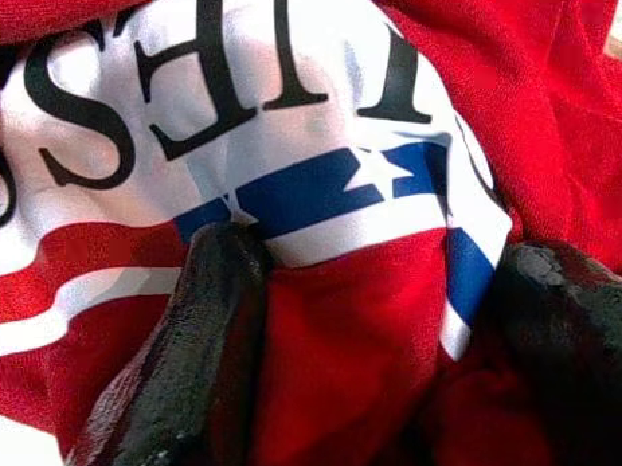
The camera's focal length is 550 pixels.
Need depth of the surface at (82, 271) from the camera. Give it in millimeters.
~107mm.
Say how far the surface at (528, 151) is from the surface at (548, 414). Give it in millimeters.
~47mm.
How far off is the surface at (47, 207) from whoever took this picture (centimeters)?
~10.8cm.
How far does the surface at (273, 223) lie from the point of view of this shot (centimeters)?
~9.0cm.
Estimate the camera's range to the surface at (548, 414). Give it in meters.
~0.077m.
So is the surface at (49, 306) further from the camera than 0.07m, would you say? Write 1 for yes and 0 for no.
1
